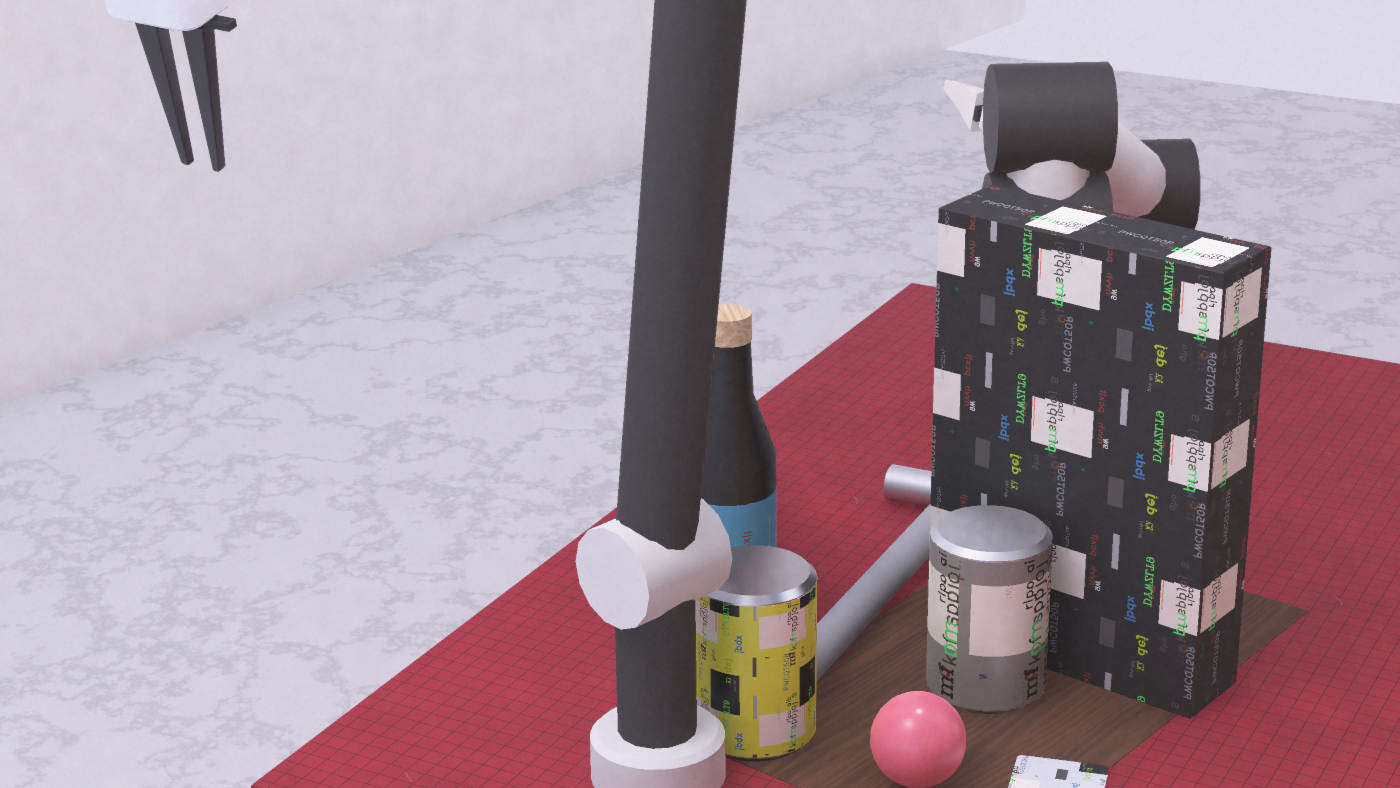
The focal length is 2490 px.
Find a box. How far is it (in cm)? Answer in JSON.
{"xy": [1107, 425], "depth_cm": 148.4}
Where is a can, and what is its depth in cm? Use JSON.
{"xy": [988, 608], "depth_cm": 148.9}
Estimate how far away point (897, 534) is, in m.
1.757
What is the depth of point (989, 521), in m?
1.518
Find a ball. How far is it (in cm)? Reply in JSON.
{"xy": [918, 739], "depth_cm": 141.2}
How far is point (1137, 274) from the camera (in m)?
1.438
